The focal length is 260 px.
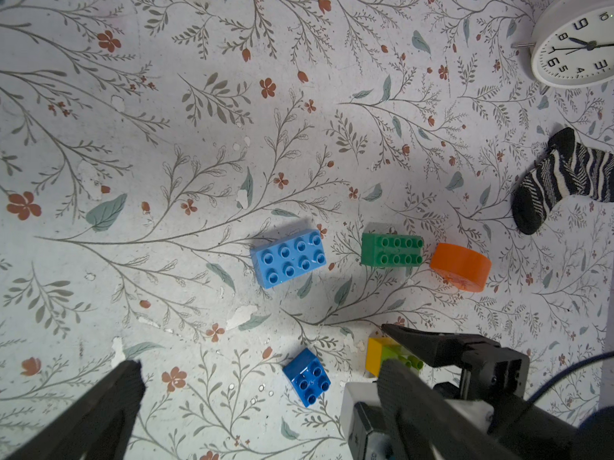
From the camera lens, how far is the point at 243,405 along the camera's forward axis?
0.229m

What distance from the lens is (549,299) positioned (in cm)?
45.1

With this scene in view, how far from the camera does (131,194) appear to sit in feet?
0.593

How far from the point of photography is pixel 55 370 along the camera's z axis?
0.523 feet

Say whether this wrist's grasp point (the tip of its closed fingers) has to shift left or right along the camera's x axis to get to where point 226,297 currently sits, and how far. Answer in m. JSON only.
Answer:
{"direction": "left", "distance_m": 0.057}

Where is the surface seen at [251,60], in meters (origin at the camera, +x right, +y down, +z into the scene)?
(-0.051, -0.142, 0.223)

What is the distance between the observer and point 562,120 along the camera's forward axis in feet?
1.495

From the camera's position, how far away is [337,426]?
0.277 metres

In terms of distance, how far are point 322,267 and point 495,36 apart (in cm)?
37.3

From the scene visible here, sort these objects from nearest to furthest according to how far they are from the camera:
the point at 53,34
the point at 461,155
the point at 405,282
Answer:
the point at 53,34 → the point at 405,282 → the point at 461,155

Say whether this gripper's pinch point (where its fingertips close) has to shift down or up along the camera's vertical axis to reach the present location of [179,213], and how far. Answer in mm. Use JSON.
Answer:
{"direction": "up", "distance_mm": 62}

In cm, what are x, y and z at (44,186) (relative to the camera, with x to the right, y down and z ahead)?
(-18.5, -2.9, 15.4)

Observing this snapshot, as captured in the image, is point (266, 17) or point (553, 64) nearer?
point (266, 17)

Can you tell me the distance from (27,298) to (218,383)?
15.6 centimetres

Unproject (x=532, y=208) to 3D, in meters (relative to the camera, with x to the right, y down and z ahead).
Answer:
(0.305, -0.028, 0.410)

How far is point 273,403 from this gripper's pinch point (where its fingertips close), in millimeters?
182

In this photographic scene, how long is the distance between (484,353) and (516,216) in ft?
0.908

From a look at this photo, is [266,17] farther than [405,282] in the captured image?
No

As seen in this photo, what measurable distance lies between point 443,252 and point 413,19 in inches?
9.89

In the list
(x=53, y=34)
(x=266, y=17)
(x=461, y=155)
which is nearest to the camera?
(x=53, y=34)

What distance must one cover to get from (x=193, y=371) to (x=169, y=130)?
7.45 inches

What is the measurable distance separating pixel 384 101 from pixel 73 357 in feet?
1.177

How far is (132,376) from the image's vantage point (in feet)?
0.265

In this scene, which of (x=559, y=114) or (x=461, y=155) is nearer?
(x=461, y=155)

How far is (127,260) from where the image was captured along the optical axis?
18.1 centimetres

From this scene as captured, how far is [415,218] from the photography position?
32.0 cm

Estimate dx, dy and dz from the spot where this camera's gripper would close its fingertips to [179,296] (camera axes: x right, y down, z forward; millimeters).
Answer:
(-91, 2, 105)
